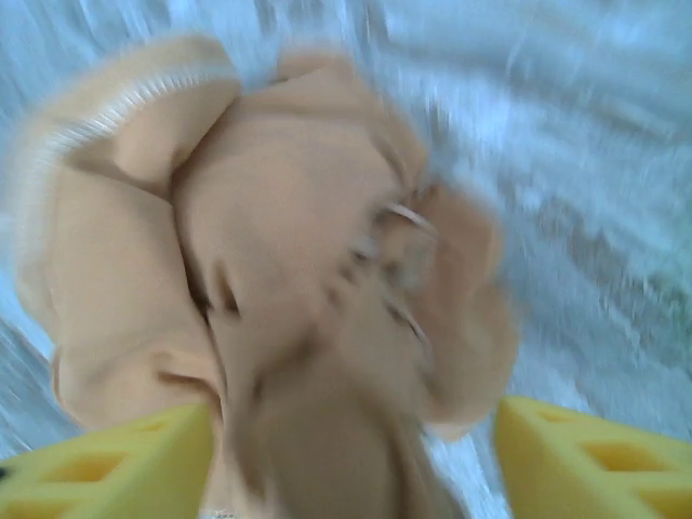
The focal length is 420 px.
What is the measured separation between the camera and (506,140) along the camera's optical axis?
0.252 meters

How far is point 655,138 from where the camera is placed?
257mm

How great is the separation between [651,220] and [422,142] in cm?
14.2

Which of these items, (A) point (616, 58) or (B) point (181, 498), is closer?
(B) point (181, 498)

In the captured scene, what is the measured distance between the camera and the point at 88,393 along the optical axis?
0.143m

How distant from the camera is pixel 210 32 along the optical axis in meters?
0.259

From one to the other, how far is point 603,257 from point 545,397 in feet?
0.284

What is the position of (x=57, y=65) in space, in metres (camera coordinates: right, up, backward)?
(-0.173, 0.116, -0.249)

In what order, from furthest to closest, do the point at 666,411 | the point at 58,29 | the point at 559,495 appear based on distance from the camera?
1. the point at 58,29
2. the point at 666,411
3. the point at 559,495

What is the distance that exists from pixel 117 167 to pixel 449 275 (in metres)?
0.149

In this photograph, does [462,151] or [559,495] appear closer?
[559,495]

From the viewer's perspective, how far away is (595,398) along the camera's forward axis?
0.221 meters

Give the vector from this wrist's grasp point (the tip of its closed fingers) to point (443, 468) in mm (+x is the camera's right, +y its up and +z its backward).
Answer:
(47, -69, -117)

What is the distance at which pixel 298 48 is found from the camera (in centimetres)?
26.0

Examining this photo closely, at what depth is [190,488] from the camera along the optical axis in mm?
84

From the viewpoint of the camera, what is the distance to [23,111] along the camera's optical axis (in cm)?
24.2

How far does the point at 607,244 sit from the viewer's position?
0.240 metres

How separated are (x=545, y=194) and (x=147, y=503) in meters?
0.244

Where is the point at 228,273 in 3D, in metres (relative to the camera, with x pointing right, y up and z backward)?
(-0.040, -0.004, -0.144)

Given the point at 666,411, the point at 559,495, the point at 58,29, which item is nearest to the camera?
the point at 559,495

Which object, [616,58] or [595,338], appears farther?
[616,58]

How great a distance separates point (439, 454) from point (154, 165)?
185 mm

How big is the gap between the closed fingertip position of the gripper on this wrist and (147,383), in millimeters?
82

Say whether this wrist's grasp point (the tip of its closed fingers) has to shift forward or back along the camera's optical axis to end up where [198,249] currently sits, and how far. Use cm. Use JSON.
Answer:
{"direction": "forward", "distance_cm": 5.5}

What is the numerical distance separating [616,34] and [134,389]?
33.9 centimetres

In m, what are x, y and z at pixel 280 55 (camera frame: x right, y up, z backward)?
(-0.041, 0.125, -0.258)

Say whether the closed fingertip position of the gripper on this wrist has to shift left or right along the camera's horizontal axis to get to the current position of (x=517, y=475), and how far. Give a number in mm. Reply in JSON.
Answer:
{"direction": "right", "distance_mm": 33}
